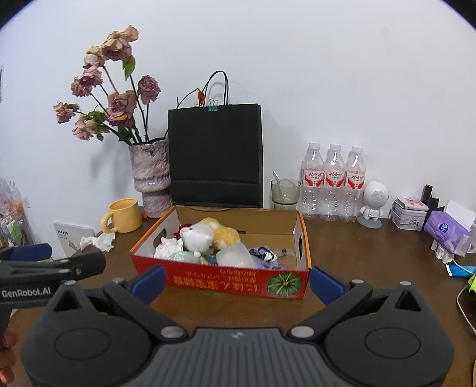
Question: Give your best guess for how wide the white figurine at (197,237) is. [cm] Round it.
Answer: 6 cm wide.

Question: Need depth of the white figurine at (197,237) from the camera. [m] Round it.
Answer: Estimated at 0.41 m.

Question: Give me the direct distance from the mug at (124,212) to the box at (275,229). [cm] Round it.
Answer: My estimate is 42 cm.

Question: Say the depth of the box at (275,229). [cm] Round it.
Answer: 55 cm.

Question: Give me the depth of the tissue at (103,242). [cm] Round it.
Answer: Depth: 52 cm.

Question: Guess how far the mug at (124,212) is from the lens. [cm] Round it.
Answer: Around 57 cm.

